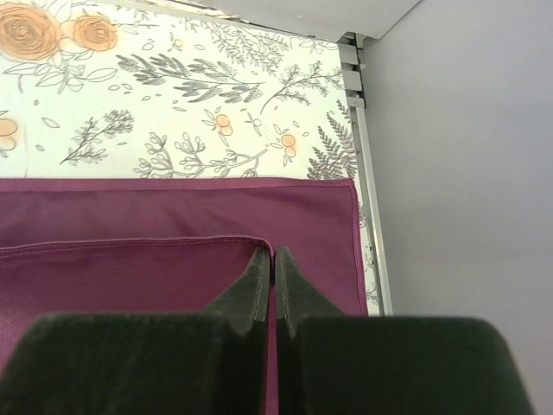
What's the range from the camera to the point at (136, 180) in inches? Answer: approximately 9.0 inches
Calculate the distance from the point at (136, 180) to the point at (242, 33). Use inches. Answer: approximately 6.1 inches
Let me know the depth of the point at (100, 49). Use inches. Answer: approximately 9.2 inches
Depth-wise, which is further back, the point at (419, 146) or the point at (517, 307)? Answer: the point at (419, 146)
